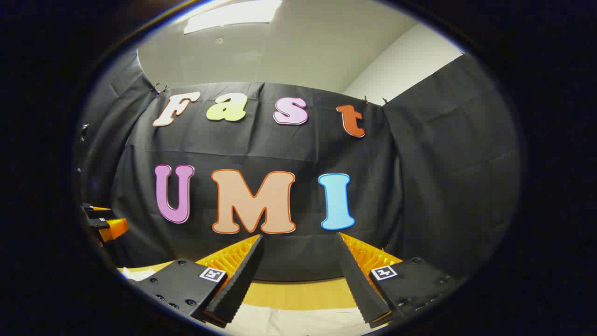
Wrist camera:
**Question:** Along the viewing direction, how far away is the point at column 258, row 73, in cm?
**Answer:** 152.4

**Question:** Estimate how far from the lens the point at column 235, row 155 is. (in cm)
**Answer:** 53.2

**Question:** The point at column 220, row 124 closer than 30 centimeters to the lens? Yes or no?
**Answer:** No.

